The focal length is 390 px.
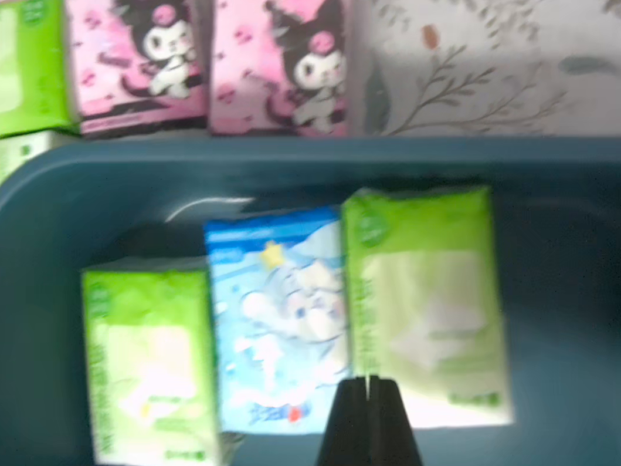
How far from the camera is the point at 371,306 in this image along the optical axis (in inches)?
5.33

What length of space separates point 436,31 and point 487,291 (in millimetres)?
96

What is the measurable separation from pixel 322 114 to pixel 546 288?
0.10 m

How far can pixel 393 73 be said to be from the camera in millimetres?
154

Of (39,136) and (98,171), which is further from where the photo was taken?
(39,136)

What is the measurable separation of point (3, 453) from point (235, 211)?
0.339 ft

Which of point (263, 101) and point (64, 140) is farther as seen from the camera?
point (64, 140)

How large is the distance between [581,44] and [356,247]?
11.2cm

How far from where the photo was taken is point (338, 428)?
0.08m

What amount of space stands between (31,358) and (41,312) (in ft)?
0.05

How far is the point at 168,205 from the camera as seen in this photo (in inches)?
7.15

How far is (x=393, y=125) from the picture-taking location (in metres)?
0.16

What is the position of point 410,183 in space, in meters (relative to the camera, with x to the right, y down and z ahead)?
(0.033, -0.015, 0.124)

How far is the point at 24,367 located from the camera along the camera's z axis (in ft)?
0.52

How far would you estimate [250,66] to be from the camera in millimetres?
142

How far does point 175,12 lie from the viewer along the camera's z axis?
15.1 centimetres

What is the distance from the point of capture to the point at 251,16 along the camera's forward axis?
14.0 centimetres

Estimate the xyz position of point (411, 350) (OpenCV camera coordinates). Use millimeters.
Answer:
(34, 36, 132)

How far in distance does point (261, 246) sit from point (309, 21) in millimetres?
77

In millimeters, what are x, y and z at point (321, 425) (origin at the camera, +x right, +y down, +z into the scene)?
(5, 61, 147)

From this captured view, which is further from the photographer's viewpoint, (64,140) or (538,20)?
(64,140)
